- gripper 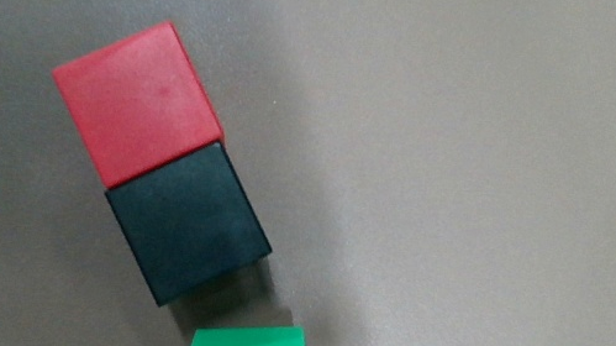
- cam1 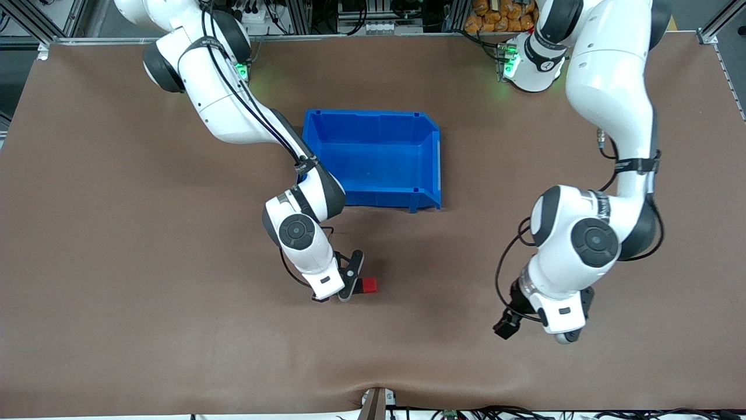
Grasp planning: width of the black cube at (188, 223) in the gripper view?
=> About 0.033 meters, judging by the image.
